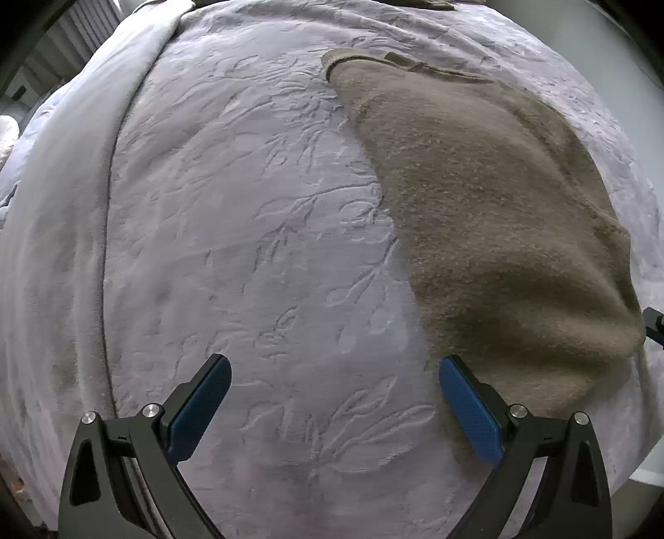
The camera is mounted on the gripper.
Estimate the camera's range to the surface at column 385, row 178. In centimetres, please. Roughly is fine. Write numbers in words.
fourteen centimetres
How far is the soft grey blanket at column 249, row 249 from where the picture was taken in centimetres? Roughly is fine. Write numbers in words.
fourteen centimetres
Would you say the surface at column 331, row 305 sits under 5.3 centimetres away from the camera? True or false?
false
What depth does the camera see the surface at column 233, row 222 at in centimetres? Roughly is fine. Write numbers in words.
fifteen centimetres
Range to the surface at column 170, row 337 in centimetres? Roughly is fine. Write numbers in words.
thirteen centimetres
